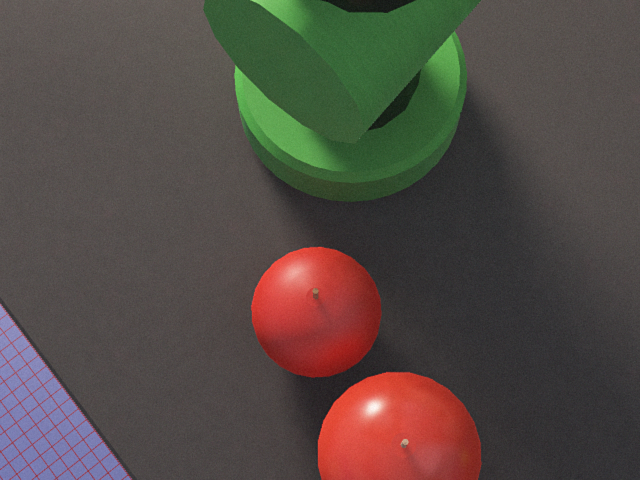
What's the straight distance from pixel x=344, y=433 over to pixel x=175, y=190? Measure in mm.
168 mm

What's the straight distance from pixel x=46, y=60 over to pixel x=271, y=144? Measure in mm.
143 mm

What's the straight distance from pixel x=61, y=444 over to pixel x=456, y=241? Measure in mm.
1011 mm

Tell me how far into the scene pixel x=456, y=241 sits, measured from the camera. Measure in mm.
542 mm

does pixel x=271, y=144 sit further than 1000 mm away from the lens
No

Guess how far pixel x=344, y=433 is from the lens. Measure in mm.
454 mm

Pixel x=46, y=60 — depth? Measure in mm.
575 mm

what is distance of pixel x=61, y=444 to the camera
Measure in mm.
1423 mm

